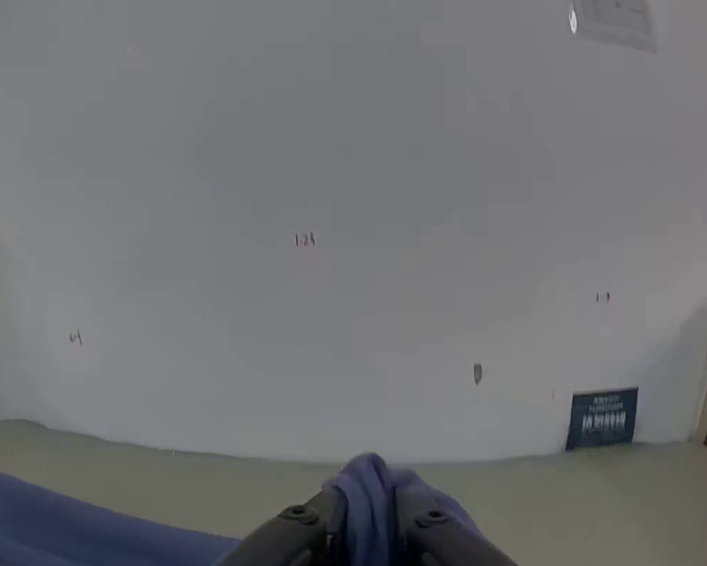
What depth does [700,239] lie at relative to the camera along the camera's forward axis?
2.210ft

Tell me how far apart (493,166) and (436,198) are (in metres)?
0.13

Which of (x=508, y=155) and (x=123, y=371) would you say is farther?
(x=123, y=371)

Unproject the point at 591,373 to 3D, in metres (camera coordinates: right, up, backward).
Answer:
(0.511, -0.187, -0.745)

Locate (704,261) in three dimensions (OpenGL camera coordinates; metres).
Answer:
(0.796, 0.067, -0.678)

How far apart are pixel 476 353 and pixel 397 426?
0.742ft

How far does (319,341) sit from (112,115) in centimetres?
70.0

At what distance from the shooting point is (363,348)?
2.581ft

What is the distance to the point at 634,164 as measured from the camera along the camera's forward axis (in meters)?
0.68

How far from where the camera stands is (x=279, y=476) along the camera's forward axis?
2.448 ft

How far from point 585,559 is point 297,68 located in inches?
38.67

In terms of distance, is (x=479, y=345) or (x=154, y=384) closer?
(x=479, y=345)

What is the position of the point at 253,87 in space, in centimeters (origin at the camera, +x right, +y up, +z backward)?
(-20.1, 39.2, -73.3)

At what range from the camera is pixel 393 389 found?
2.598 ft

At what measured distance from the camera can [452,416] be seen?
0.79m

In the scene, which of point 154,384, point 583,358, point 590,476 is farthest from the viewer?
point 154,384

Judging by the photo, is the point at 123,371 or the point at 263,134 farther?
the point at 123,371

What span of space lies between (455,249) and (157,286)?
0.63 m

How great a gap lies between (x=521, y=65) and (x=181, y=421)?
107.1cm

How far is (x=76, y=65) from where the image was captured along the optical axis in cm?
75.5

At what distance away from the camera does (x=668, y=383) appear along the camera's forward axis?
28.53 inches

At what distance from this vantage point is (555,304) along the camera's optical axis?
73.6cm

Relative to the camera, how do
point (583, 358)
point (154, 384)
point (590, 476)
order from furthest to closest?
point (154, 384) > point (583, 358) > point (590, 476)
